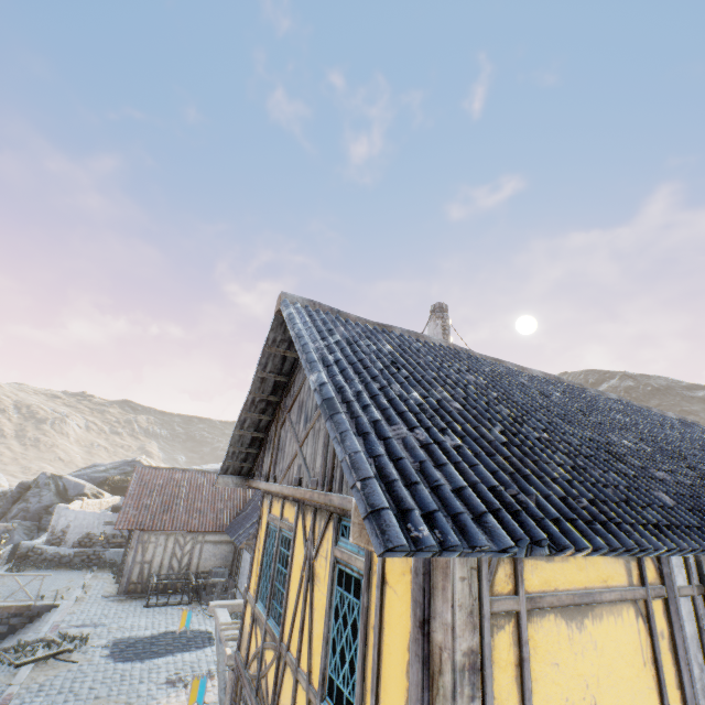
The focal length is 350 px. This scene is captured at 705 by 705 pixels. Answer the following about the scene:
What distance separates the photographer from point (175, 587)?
18.2m

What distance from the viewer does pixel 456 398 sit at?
4293mm

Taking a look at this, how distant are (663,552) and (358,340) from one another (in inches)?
146

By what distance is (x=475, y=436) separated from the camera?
3.41 meters

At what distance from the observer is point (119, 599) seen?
1662cm

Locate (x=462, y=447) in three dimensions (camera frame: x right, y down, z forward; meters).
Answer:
(0.95, 0.82, 3.04)

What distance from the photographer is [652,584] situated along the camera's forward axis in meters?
3.59

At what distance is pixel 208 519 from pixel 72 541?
31.6 ft

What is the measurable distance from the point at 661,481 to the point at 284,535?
5249 millimetres

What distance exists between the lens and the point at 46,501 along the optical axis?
2844cm

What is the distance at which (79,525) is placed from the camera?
872 inches

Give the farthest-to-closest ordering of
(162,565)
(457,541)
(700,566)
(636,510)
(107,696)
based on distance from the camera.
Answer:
(162,565) → (107,696) → (700,566) → (636,510) → (457,541)

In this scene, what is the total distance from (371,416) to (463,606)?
1.51 m

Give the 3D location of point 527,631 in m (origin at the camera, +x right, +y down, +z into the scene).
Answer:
(1.34, 2.14, 2.70)

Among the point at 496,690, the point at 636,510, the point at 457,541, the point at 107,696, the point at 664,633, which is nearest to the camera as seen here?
the point at 457,541

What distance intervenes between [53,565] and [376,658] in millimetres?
26669

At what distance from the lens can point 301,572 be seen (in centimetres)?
475

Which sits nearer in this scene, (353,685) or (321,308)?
(353,685)

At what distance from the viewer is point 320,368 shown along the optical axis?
3.47 meters

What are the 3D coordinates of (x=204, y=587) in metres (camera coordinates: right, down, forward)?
(-7.78, 12.35, 18.52)

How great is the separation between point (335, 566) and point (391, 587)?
1.16 metres

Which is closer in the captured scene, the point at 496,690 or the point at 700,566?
the point at 496,690

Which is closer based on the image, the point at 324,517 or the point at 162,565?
the point at 324,517
